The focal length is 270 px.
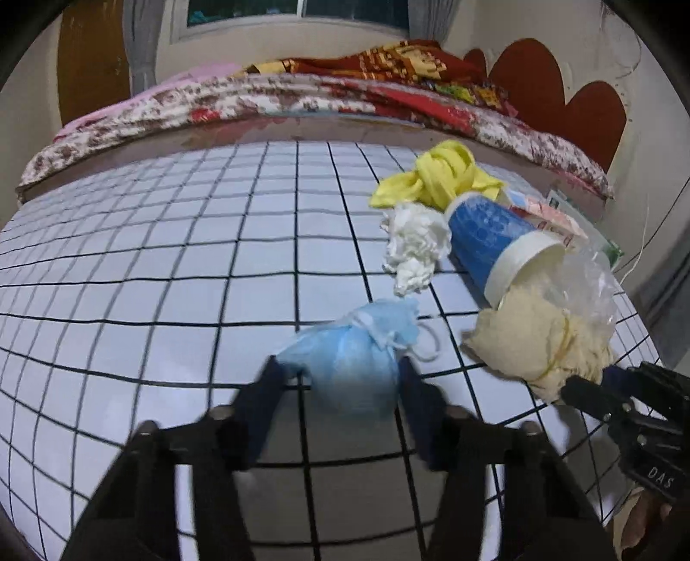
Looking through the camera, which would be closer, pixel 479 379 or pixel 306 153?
pixel 479 379

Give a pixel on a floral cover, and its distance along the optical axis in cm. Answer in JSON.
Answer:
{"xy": [259, 104], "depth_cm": 34.4}

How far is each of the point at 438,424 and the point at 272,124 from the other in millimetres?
461

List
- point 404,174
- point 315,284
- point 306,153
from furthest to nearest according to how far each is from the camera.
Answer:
point 306,153
point 404,174
point 315,284

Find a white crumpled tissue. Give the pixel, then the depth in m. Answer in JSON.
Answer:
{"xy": [414, 246], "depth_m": 0.160}

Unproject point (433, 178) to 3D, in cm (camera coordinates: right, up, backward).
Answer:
(8.9, 10.7, -21.6)

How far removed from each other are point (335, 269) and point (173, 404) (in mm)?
129

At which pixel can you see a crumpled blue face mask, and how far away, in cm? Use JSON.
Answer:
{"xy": [349, 358], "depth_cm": 10.5}

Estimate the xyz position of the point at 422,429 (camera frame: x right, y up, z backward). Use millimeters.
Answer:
(28, -44, -75)

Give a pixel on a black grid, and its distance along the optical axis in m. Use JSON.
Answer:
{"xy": [173, 276], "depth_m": 0.158}

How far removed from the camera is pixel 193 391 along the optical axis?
4.37 inches

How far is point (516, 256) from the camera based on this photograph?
12.3 cm

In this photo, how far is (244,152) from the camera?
1.037 feet

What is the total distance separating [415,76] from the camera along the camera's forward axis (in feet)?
3.002

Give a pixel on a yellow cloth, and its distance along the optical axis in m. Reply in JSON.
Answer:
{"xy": [440, 177], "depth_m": 0.214}

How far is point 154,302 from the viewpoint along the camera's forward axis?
0.142m

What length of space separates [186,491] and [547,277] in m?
0.220

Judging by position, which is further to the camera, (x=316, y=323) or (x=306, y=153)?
(x=306, y=153)

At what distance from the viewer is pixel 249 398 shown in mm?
83

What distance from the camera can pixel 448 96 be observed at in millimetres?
910

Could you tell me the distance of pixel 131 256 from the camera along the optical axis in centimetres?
16.6

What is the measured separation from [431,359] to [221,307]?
0.125 meters
